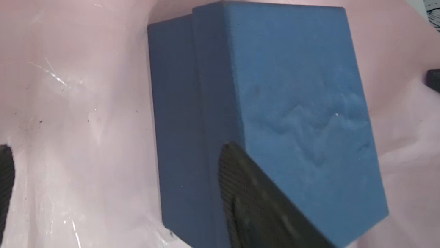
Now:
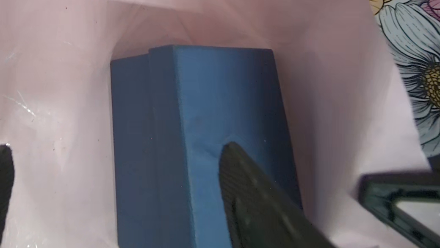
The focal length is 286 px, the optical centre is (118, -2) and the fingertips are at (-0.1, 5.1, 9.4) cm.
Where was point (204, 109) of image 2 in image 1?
[264, 77]
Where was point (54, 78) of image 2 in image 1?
[85, 44]
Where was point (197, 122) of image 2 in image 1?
[256, 92]
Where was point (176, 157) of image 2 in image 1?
[230, 132]
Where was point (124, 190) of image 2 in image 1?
[168, 165]
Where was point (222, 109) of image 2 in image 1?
[286, 77]
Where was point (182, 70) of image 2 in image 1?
[236, 31]
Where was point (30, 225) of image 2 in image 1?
[65, 201]
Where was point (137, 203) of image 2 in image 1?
[183, 180]
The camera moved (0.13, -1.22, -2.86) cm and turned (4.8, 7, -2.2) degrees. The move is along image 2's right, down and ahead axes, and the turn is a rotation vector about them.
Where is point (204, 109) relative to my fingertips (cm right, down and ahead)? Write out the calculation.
In image 1: (264, 77)
Lens distortion: small
Without the rotation = (264, 77) rotated by (-4.8, -7, 2.2) degrees = (222, 103)
Disparity in x = 222 - 204 = 18 px
Pixels from centre = 222 - 118 = 104 px
Depth = (focal length * move right - pixels from centre * move ahead) / disparity = (286 * 0.13 - 104 * (-2.86)) / 18 = (37.18 - (-297.44)) / 18 = 334.62 / 18 = 18.6 cm
Right of the camera ~ 5.6 cm
Down from the camera ~ 6.7 cm
From the fingertips = (right, down, depth) - fingertips = (5.6, 6.7, 18.6) - (-0.1, 5.1, 9.4) = (5.7, 1.6, 9.2) cm
Between the fingers? no
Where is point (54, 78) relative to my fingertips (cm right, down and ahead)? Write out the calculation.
In image 1: (85, 44)
Lens distortion: small, but non-square pixels can throw off triangulation
Estimated depth ~ 21.0 cm
Right of the camera ~ -4.7 cm
Down from the camera ~ 5.5 cm
From the fingertips = (right, down, depth) - fingertips = (-4.7, 5.5, 21.0) - (-0.1, 5.1, 9.4) = (-4.6, 0.4, 11.6) cm
Between the fingers? no
